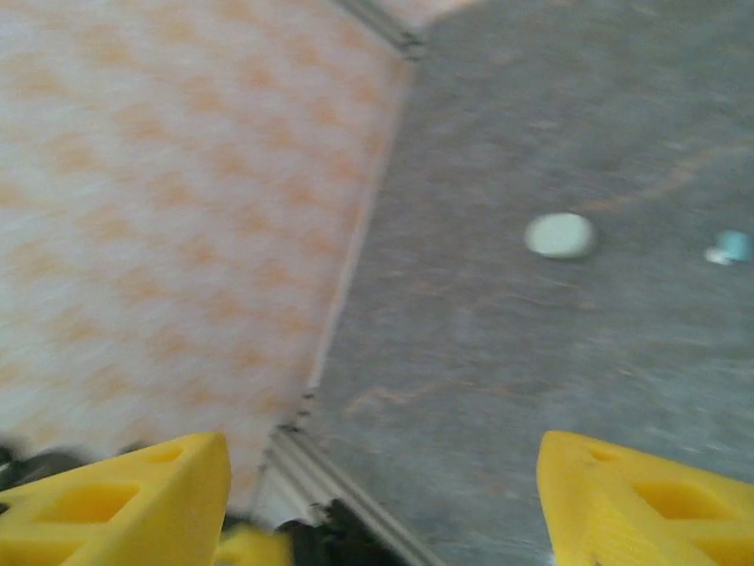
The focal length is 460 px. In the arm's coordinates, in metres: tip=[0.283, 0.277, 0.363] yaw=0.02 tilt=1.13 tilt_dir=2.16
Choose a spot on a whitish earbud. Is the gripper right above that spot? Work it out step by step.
Whitish earbud: pixel (560, 235)
Spot straight below the gripper: right of the picture
Gap right in the picture ≈ -0.106 m
Gap up in the picture ≈ 0.213 m
Picture right, in the arm's axes = (cos(yaw), sin(yaw)) = (cos(0.02), sin(0.02)) = (1.000, 0.020)
Picture up, in the arm's axes = (-sin(yaw), cos(yaw)) = (-0.020, 1.000)
Move = gap right × picture right + gap up × picture up = -0.106 × (1.000, 0.020) + 0.213 × (-0.020, 1.000) = (-0.110, 0.211) m
Target = tip + move = (0.283, 0.277) + (-0.110, 0.211) = (0.173, 0.488) m
Distance to move = √((-0.110)² + 0.211²) = 0.238 m
Lined up (within 0.02 m)? 0.238 ≥ 0.02, so no
